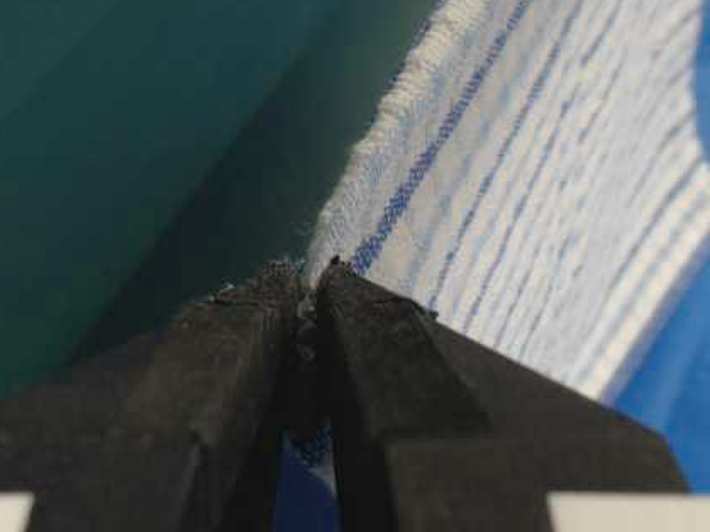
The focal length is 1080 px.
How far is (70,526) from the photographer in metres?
0.08

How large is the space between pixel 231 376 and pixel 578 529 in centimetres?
4.0

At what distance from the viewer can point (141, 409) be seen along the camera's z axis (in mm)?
99

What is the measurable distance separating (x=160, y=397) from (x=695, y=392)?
1.218 feet

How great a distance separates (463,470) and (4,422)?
0.134 ft

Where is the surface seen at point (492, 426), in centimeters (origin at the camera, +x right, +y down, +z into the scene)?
(1.2, 1.4, 9.6)

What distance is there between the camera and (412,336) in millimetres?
124

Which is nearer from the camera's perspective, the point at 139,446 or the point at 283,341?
the point at 139,446

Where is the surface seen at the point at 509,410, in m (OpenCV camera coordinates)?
(0.014, 0.013, 0.100)

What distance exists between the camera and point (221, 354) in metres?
0.12

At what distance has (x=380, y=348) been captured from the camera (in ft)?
0.40

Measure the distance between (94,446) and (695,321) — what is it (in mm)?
406

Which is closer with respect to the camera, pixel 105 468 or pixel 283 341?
pixel 105 468

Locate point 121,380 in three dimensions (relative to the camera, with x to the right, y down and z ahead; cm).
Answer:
(-2.3, 1.1, 10.6)

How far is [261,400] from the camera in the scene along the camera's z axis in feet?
0.40

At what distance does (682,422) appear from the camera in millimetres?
429

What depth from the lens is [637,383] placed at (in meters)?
0.44

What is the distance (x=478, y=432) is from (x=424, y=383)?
13 millimetres

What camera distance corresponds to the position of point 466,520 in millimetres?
82
